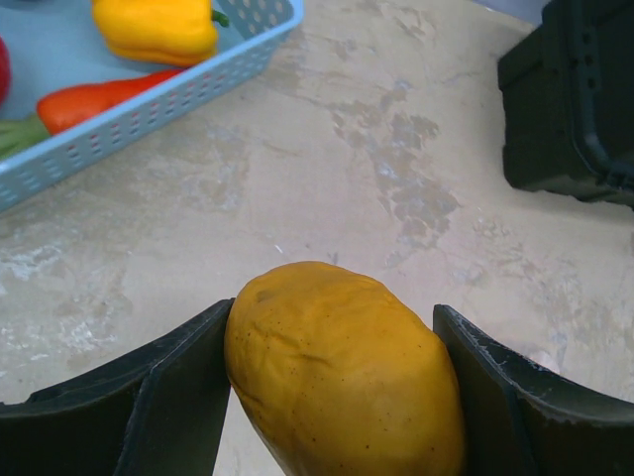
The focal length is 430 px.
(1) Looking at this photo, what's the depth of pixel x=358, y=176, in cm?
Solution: 41.6 cm
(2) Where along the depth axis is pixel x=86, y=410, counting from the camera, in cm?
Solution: 6.4 cm
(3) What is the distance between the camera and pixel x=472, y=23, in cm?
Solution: 51.0 cm
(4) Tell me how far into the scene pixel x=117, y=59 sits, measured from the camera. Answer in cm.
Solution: 35.3 cm
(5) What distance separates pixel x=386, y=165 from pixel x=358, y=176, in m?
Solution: 0.036 m
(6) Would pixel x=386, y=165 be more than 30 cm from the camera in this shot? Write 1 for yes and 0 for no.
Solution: 1
